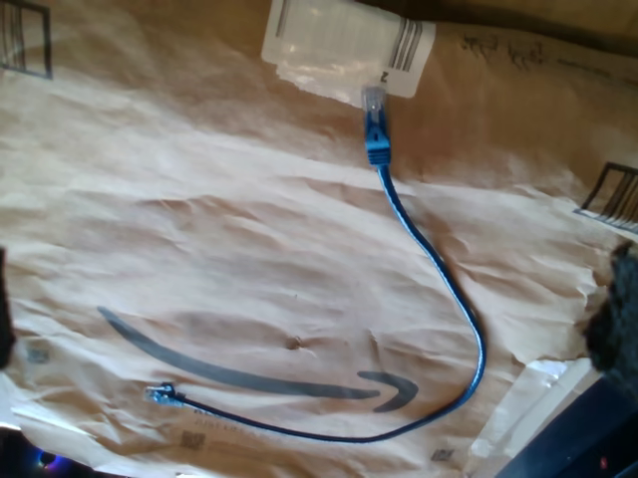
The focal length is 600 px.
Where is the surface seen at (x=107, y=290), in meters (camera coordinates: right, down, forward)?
(-0.161, 0.036, 0.470)

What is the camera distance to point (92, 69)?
0.296 metres

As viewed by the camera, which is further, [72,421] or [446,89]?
[72,421]

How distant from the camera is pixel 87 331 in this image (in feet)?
1.684

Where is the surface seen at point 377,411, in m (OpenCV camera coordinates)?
(0.054, 0.151, 0.545)

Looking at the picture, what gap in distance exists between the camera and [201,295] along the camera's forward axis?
45.7 cm

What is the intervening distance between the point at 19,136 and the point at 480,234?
0.896 ft

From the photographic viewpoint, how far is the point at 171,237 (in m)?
0.412

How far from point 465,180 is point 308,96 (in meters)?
0.096

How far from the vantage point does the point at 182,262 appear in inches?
16.92

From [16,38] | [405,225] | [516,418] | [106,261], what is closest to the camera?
[16,38]

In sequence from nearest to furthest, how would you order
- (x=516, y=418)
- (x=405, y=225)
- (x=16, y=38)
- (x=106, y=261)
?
(x=16, y=38)
(x=405, y=225)
(x=106, y=261)
(x=516, y=418)

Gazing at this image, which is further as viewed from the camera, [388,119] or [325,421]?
[325,421]

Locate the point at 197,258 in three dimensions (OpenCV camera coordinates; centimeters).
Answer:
(-8.3, 1.1, 42.4)

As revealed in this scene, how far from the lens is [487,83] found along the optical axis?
290mm

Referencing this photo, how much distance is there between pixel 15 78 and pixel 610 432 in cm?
58.0

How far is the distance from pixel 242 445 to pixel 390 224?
13.68 inches

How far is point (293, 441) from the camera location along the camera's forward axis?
0.597 m

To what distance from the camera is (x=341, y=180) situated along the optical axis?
34.4cm

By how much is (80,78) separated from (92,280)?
202 mm

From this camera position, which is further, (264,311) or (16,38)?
(264,311)

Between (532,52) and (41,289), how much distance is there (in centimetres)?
39.4

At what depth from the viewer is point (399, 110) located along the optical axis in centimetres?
30.0
